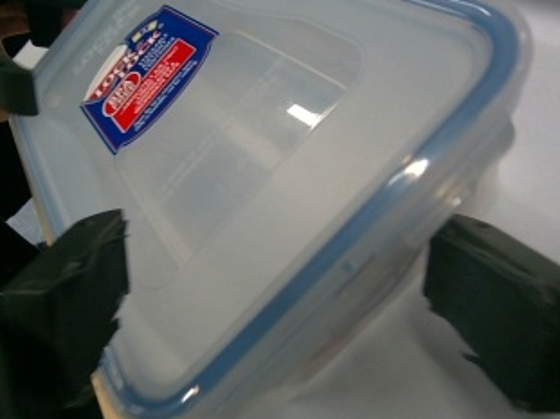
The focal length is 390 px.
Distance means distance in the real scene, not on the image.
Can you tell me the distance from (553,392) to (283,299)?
0.052m

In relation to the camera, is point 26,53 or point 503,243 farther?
point 26,53

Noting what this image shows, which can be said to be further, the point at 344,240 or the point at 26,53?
the point at 26,53

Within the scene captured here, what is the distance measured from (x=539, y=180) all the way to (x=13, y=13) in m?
0.267

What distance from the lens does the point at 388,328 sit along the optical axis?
134mm

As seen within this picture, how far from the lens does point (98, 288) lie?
74mm

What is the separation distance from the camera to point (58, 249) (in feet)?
0.238

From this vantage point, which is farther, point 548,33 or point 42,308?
point 548,33

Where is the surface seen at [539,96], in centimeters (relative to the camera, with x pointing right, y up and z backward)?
(8.8, 3.9, -14.2)

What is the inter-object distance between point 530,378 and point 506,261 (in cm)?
2.1

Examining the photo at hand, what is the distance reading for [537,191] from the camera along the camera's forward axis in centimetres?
13.1

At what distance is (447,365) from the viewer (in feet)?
0.402

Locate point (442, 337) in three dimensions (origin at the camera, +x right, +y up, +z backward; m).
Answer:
(0.050, -0.040, -0.126)

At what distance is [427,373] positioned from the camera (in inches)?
4.90

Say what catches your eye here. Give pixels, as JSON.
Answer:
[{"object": "container", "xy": [267, 157]}]

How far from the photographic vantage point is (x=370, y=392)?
129mm

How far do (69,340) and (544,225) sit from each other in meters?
0.133

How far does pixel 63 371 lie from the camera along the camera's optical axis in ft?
0.208
